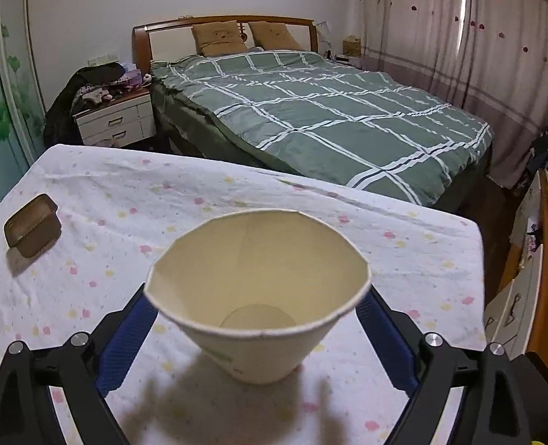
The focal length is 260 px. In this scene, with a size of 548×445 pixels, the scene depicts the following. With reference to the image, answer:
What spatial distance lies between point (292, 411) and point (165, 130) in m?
1.720

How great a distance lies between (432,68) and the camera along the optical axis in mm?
1947

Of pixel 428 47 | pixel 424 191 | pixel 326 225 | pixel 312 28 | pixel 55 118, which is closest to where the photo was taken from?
pixel 326 225

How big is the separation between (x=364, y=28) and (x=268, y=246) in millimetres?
3389

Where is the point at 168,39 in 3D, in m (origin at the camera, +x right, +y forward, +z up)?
(-0.841, 1.569, 1.504)

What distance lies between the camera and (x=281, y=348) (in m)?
0.080

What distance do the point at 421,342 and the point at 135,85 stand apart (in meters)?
2.117

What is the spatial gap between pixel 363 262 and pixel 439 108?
174.0cm

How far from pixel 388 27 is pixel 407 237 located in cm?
315.0

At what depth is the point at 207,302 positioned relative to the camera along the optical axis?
0.392 ft

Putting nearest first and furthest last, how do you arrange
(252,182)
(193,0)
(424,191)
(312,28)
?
(252,182) < (424,191) < (193,0) < (312,28)

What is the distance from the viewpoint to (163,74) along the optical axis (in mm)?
1528

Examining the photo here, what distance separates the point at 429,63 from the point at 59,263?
121.29 inches

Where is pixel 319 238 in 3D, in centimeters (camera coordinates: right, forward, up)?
(2.1, 11.5, -0.7)

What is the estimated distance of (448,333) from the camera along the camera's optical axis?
14.4 centimetres

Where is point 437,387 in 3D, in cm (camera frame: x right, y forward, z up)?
(4.6, 4.9, -4.6)

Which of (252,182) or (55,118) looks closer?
(252,182)

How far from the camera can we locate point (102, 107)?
1.352 metres

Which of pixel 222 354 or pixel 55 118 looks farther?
pixel 55 118

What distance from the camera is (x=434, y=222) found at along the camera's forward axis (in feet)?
0.677

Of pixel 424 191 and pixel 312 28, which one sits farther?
pixel 312 28

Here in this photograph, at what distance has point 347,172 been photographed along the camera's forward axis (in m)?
0.598

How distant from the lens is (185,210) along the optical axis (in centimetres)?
22.7
